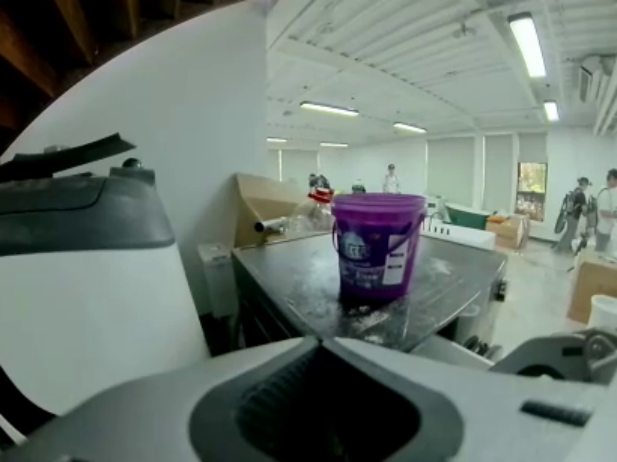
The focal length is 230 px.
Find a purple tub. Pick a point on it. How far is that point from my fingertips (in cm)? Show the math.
Where the fingertips would meet: at (334, 329), depth ≈ 11.0 cm
Purple tub: at (378, 226), depth ≈ 32.2 cm
Ahead = object depth − fingertip depth = 32.2 − 11.0 = 21.2 cm
Right of the fingertips ≈ 7.8 cm
Down from the fingertips ≈ -5.2 cm
Straight-line distance = √(ahead² + right² + down²) = √(21.2² + 7.8² + (-5.2)²) = 23.2 cm
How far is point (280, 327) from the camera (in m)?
0.333
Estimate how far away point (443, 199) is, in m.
5.363
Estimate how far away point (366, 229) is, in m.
0.331
